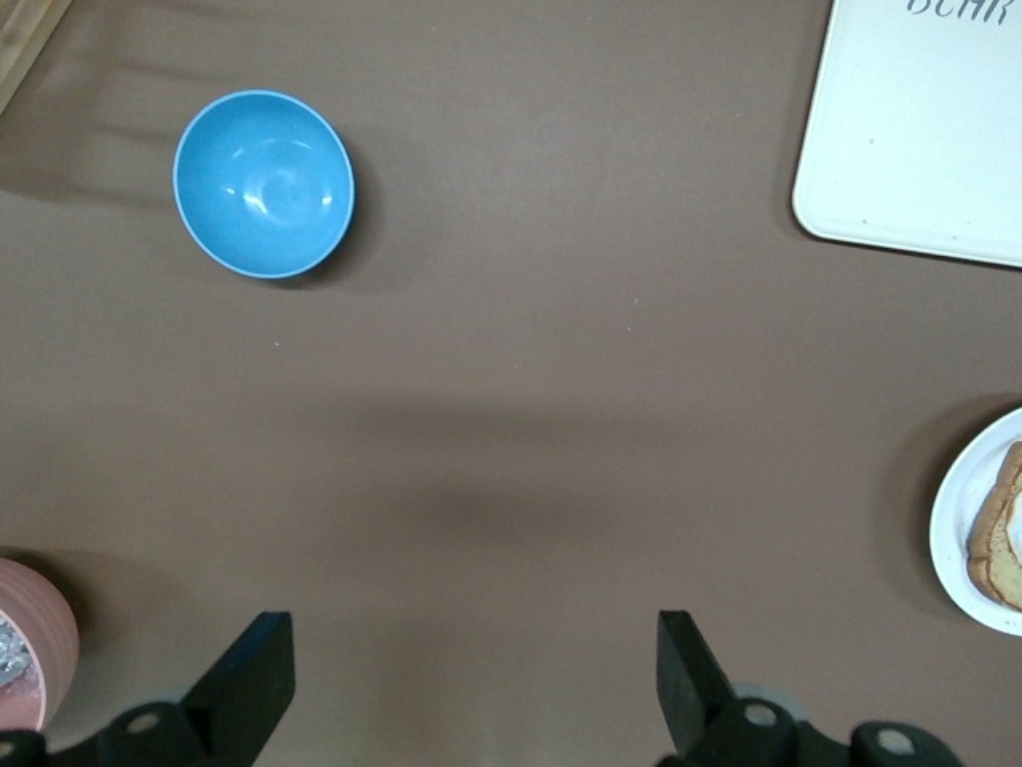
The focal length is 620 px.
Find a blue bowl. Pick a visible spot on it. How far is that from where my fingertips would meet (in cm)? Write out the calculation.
Where the fingertips would meet: pixel (477, 624), depth ≈ 16.4 cm
Blue bowl: pixel (264, 182), depth ≈ 49.4 cm
Forward = object depth − fingertip depth = 49.4 − 16.4 = 33.0 cm
Right of the fingertips ≈ -19.2 cm
Down from the fingertips ≈ -22.9 cm
Total distance = √(forward² + right² + down²) = √(33.0² + (-19.2)² + (-22.9)²) = 44.5 cm
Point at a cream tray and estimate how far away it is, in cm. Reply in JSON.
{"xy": [926, 144], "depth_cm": 49.8}
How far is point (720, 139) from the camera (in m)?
0.50
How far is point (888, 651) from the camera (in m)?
0.58
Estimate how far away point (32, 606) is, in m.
0.51
